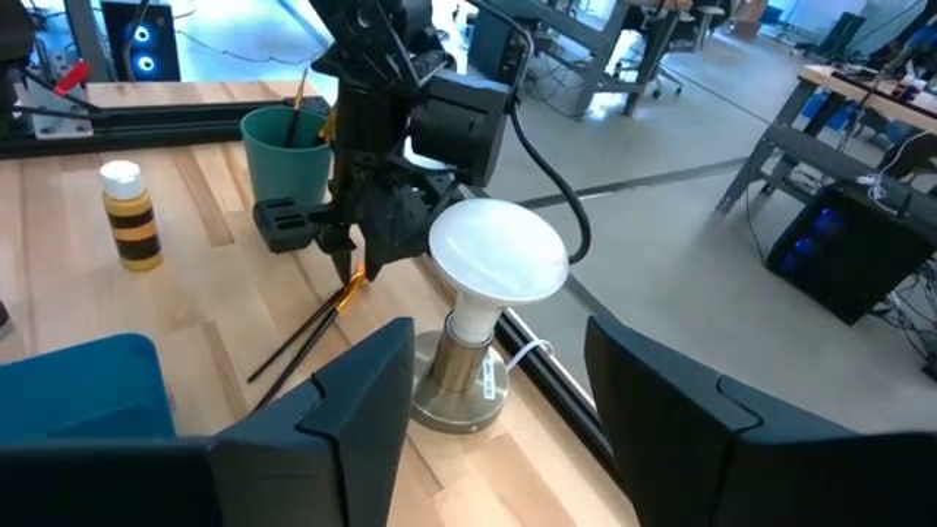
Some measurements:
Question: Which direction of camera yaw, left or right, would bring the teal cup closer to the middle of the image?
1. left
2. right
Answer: 1

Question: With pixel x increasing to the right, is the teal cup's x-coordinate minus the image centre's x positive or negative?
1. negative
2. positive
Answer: 1

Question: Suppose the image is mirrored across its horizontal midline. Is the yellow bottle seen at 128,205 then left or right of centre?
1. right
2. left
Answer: 2

